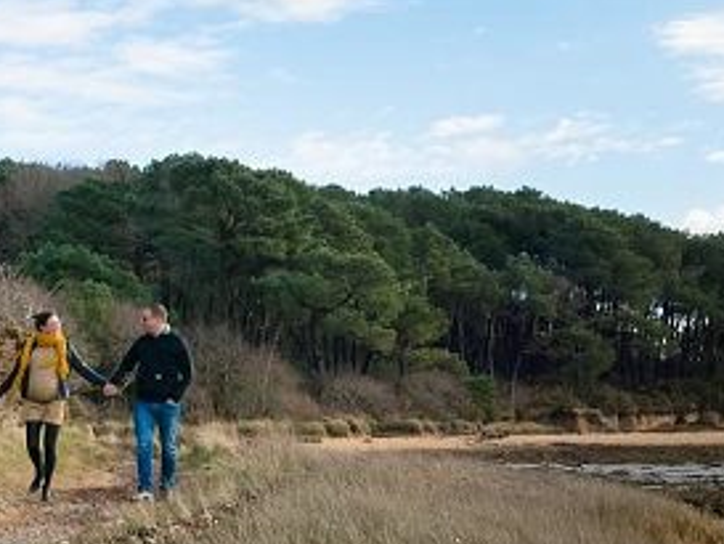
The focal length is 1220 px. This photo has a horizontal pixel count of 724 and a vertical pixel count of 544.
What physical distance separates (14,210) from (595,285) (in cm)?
3378

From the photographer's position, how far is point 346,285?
55.1 metres

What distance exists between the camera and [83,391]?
34.1 metres

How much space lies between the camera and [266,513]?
467 inches

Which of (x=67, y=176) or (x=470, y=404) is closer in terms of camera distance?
(x=470, y=404)

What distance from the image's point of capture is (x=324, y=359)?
6075 centimetres

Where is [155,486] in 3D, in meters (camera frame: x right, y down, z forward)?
(-2.48, 2.66, 15.52)

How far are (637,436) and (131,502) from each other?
49380mm

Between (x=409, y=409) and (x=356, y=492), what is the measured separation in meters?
43.8

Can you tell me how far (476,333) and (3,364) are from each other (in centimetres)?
5541

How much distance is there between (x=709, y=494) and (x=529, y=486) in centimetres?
999

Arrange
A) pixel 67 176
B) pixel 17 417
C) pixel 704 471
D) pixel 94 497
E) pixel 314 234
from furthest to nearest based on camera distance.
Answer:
pixel 67 176 → pixel 314 234 → pixel 704 471 → pixel 17 417 → pixel 94 497

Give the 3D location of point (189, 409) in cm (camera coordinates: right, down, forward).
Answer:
(-604, 503, 4556)

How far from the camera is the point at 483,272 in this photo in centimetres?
6941

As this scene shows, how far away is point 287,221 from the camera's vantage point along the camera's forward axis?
55.6 m

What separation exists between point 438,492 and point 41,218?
54421 millimetres

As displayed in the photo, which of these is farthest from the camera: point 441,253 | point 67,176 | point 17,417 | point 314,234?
point 67,176

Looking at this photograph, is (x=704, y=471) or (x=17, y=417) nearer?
(x=17, y=417)

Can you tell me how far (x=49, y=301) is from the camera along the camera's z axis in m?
34.0

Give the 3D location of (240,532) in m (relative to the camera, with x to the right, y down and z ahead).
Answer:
(-1.02, 2.23, 10.66)

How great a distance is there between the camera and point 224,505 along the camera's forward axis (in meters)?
14.1

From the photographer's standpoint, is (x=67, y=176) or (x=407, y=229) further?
(x=67, y=176)

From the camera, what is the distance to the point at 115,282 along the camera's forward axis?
4912 cm
